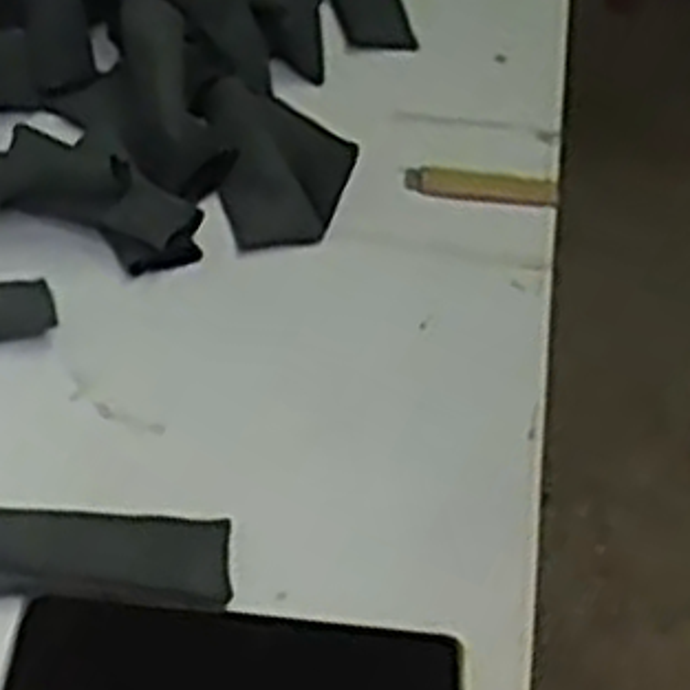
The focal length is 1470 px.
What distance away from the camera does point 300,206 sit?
0.73 m

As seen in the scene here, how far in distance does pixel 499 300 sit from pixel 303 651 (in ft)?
0.78

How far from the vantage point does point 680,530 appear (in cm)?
160.8

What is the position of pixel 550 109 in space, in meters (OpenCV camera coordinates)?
(0.109, -0.127, 0.826)

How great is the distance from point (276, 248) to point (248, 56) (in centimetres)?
13.0

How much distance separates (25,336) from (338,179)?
180mm

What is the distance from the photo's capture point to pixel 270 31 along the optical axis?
0.80 metres

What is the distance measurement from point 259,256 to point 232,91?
0.11 meters

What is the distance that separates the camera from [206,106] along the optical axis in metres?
0.78

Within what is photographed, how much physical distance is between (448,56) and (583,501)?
798mm

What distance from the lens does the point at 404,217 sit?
74.8 centimetres

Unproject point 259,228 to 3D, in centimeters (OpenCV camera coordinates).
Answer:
(-4.3, -5.7, 72.5)

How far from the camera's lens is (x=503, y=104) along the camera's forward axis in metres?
0.82

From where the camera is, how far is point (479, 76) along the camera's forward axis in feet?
2.80

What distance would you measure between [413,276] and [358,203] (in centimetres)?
5.5

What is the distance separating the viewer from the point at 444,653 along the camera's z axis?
20.89 inches

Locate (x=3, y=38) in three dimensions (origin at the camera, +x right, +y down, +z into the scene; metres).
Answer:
(-0.184, -0.165, 0.783)

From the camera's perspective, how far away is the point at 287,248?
71.5cm
